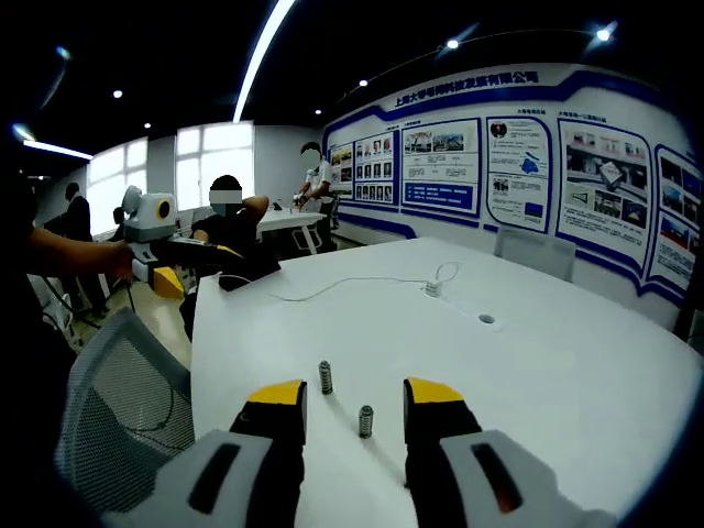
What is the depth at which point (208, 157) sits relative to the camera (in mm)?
3411

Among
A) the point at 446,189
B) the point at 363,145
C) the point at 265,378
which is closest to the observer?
the point at 265,378

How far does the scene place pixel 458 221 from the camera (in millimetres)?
2307

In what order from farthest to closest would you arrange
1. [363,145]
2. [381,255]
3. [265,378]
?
1. [363,145]
2. [381,255]
3. [265,378]

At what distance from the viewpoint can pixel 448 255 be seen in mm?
954

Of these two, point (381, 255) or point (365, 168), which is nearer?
point (381, 255)

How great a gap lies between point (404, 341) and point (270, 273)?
20.82 inches

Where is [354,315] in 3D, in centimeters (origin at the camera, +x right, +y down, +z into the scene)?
(-0.3, 9.6, 51.0)

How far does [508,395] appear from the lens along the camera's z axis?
261 mm

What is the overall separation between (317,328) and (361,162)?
362.6cm

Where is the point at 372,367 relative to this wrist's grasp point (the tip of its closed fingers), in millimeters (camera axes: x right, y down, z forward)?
(22, 94, 227)

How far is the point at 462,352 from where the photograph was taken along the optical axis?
0.37m

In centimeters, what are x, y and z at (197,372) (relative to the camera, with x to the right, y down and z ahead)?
(-27.5, 17.4, 30.4)

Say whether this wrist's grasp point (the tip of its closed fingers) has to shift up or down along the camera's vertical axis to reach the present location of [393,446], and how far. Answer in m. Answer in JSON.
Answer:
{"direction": "down", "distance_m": 0.145}

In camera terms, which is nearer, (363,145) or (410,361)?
(410,361)

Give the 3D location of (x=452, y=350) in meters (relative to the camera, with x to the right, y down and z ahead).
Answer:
(0.177, 0.144, 0.382)

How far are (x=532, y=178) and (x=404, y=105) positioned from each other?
1940 millimetres

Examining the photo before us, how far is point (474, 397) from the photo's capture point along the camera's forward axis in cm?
27.3

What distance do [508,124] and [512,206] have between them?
803 millimetres

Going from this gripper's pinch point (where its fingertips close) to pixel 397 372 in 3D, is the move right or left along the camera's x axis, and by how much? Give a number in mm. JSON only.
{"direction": "right", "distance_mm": 62}

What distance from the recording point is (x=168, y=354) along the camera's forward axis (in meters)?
0.28

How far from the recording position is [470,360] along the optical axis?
35.2cm

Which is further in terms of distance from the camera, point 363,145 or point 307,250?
point 363,145

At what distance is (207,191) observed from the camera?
361.9 cm

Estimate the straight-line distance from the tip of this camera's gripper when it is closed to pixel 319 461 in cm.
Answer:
17.4

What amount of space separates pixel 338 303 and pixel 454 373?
0.33m

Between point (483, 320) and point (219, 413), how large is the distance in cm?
54.2
